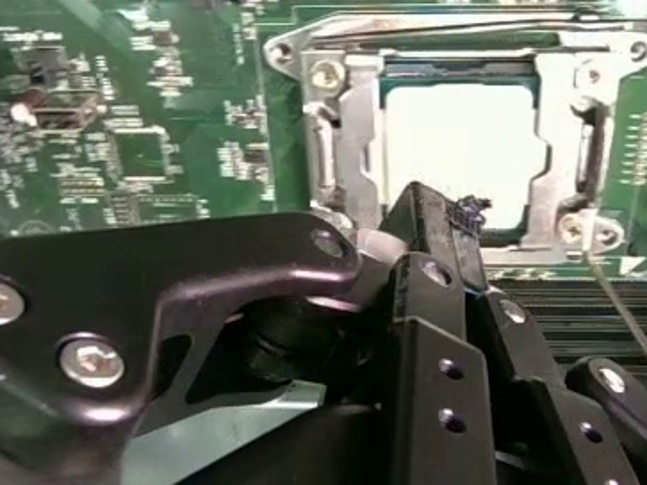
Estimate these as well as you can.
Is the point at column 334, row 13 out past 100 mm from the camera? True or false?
true
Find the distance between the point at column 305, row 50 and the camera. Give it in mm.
About 187 mm.
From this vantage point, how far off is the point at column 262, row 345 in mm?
105 mm from the camera.
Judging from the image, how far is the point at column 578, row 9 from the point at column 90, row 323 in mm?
approx 150 mm
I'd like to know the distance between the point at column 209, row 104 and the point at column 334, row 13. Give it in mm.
Roughly 44 mm in a straight line.
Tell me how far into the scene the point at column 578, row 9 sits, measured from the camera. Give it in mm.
The camera is 176 mm from the point at column 578, row 9.
